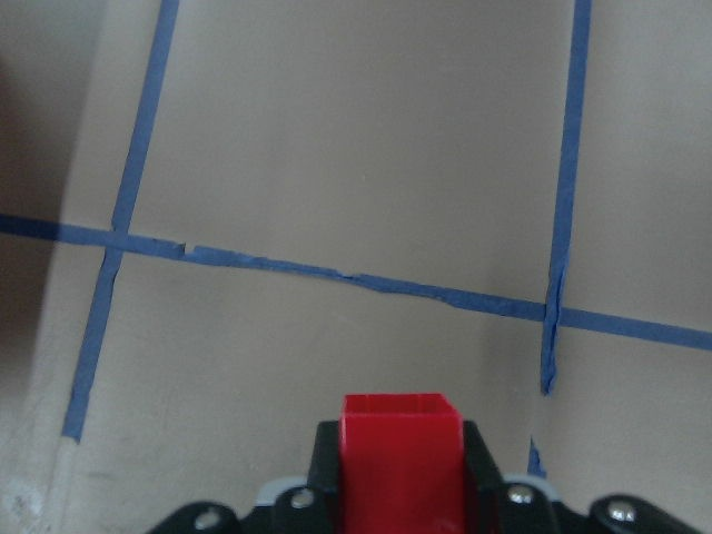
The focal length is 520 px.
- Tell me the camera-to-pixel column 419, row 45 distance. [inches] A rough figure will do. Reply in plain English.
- In camera coordinates, pixel column 419, row 45 has a depth of 12in.
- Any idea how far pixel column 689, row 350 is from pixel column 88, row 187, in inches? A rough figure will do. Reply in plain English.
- distance from pixel column 689, row 350 to pixel column 88, row 187 is roughly 13in
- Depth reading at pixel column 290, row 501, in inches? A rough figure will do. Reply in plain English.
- Seen from the camera, pixel column 290, row 501 lies at a depth of 4in.
